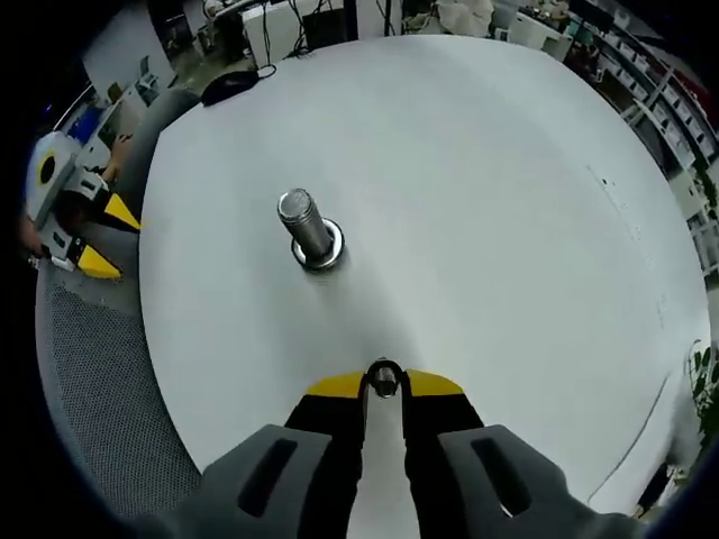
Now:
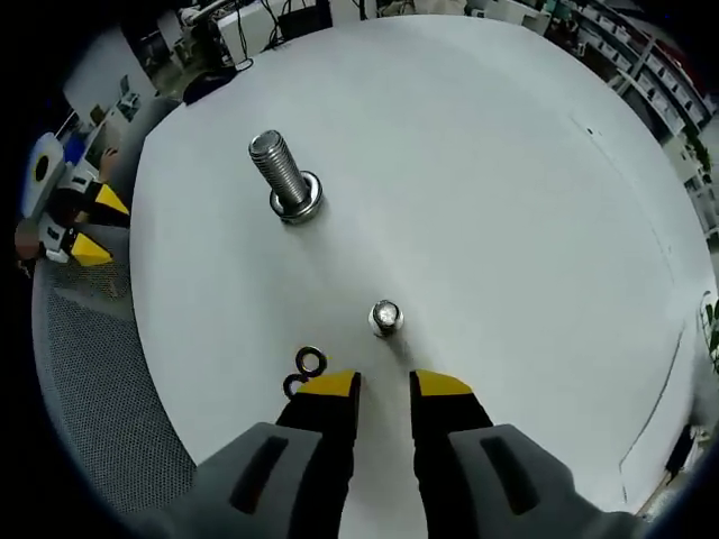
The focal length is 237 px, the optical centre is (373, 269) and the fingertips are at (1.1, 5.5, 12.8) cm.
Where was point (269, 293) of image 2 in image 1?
[286, 336]
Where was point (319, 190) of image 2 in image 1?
[342, 241]
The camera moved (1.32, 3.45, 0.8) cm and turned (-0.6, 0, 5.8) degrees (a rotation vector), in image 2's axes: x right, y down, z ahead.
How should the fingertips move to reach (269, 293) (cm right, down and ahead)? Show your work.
In image 1: (286, 336)
Lens distortion: too large to triangulate
Estimated depth ≈ 14.3 cm
Right of the camera ≈ -6.8 cm
Down from the camera ≈ 1.6 cm
From the fingertips = (right, down, depth) - fingertips = (-6.8, 1.6, 14.3) - (1.1, 5.5, 12.8) = (-7.9, -3.9, 1.5) cm
Between the fingers? no
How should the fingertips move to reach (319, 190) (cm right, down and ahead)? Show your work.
In image 1: (342, 241)
Lens distortion: too large to triangulate
Estimated depth ≈ 14.6 cm
Right of the camera ≈ -3.5 cm
Down from the camera ≈ -5.2 cm
From the fingertips = (right, down, depth) - fingertips = (-3.5, -5.2, 14.6) - (1.1, 5.5, 12.8) = (-4.6, -10.7, 1.8) cm
Between the fingers? no
